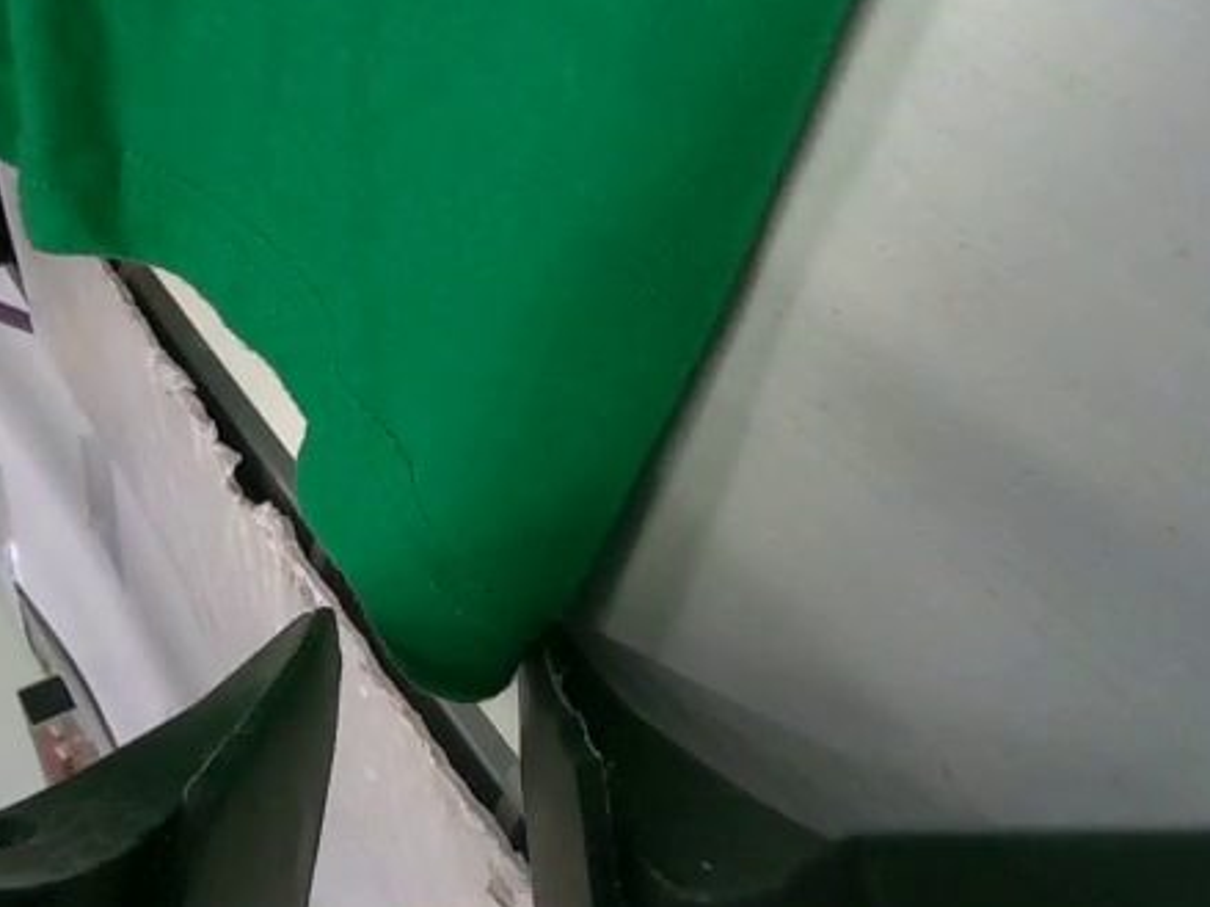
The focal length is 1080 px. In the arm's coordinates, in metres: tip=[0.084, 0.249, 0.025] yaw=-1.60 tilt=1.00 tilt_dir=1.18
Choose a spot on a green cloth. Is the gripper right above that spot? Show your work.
Green cloth: at (453, 111)
Going straight down, the gripper lands at: (429, 641)
Gap right in the image ≈ 0.001 m
Gap up in the image ≈ 0.070 m
Image right, in the arm's axes = (cos(yaw), sin(yaw)) = (cos(-1.60), sin(-1.60)) = (-0.029, -1.000)
Image up, in the arm's axes = (-sin(yaw), cos(yaw)) = (1.000, -0.029)
Move = gap right * image right + gap up * image up = 0.001 * (-0.029, -1.000) + 0.070 * (1.000, -0.029) = (0.070, -0.003) m
New position = tip + move = (0.084, 0.249) + (0.070, -0.003) = (0.154, 0.246) m
Length of the move = sqrt(0.070^2 + (-0.003)^2) = 0.070 m
Lined up (within 0.02 m)? 0.070 >= 0.02, so no
